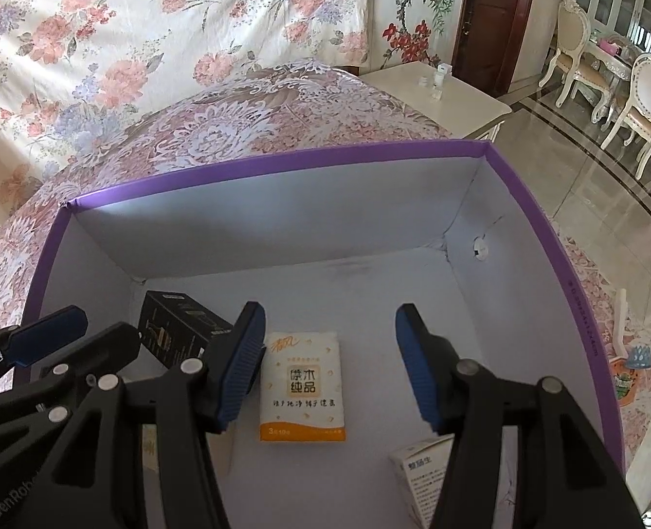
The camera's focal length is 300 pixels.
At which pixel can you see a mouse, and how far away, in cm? Not found
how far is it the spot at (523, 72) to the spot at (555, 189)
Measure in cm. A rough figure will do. About 129 cm
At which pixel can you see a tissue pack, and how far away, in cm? (302, 386), 17 cm
